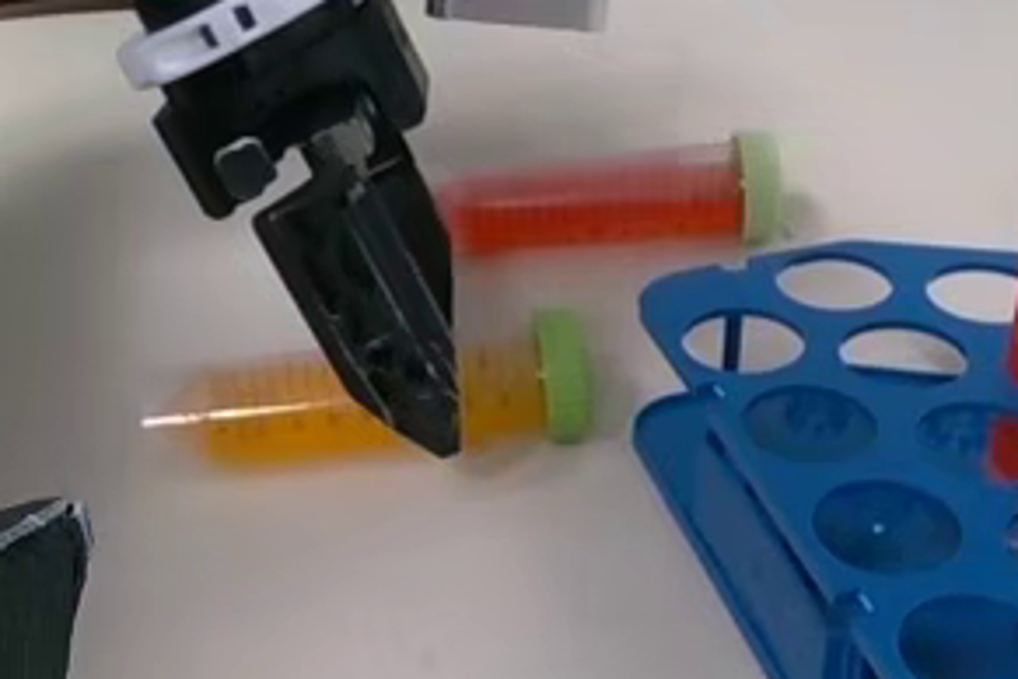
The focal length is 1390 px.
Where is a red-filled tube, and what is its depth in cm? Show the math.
Position in the image: (599, 194)
Edges: (607, 162), (620, 245)
Size in pixels = sqrt((620 - 607)**2 + (245 - 162)**2) = 84 px
Physical size ~ 2.6 cm
Distance from the camera = focal length * physical size / size in pixels = 1390 * 2.6 / 84 = 43.0 cm
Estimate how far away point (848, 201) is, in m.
0.457
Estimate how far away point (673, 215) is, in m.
0.426
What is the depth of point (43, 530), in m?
0.092
